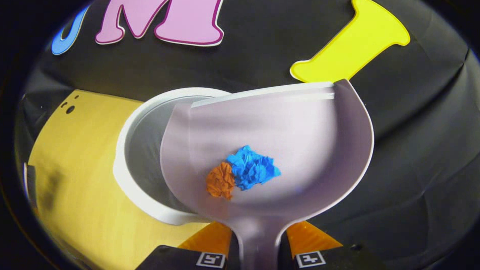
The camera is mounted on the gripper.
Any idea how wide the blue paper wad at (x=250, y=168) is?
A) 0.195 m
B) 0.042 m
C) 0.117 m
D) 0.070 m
B
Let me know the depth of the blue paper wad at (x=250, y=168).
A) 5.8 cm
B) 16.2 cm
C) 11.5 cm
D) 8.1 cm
B
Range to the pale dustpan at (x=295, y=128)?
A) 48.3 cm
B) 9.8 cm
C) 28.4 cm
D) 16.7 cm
D
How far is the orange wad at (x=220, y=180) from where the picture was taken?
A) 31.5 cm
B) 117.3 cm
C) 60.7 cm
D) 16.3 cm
D
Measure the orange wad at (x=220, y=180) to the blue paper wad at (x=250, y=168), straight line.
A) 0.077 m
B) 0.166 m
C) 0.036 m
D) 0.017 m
C
